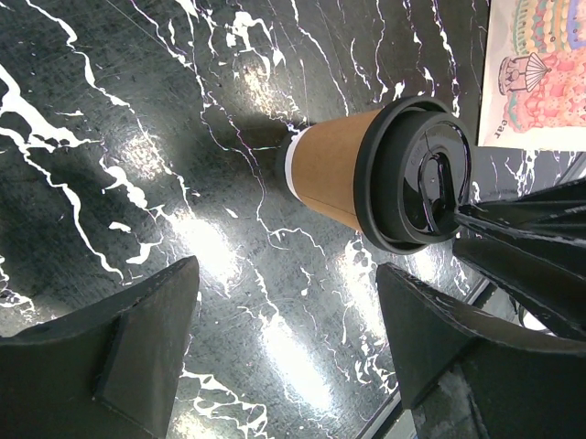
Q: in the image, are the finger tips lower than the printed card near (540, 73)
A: Yep.
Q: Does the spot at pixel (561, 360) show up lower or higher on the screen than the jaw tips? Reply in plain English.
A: In the shot, the spot at pixel (561, 360) appears lower than the jaw tips.
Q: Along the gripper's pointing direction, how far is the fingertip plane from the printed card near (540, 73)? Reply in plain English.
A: Projected onto the approach axis, the distance from the fingertips to the printed card near (540, 73) comes to 24.5 cm.
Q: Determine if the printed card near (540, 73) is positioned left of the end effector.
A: Nope
